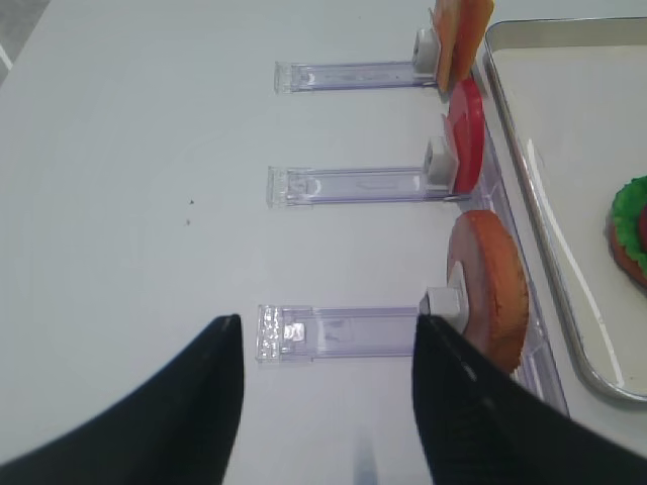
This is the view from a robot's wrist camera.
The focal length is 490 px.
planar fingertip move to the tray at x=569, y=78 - 9.1 inches right, then 0.9 inches up
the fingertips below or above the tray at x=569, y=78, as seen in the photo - below
